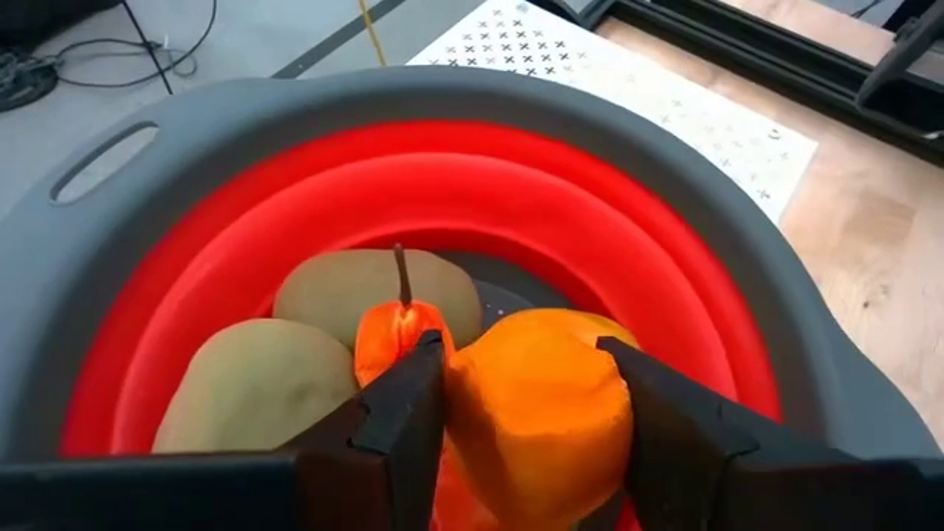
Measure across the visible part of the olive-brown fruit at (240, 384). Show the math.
Physical size ≈ 4.0 cm
Edge pixels: (178, 387), (354, 381)
Apparent size = √((354 - 178)² + (387 - 381)²) = 176 px
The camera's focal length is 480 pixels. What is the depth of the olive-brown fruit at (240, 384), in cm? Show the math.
Depth = focal length · physical size / apparent size = 480 · 4.0 / 176 = 10.9 cm
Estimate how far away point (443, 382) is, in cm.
9.2
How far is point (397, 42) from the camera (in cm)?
177.1
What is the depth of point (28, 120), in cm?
153.7
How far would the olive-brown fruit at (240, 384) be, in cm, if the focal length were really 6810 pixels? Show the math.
Depth = focal length · physical size / apparent size = 6810 · 4.0 / 176 = 154.8 cm
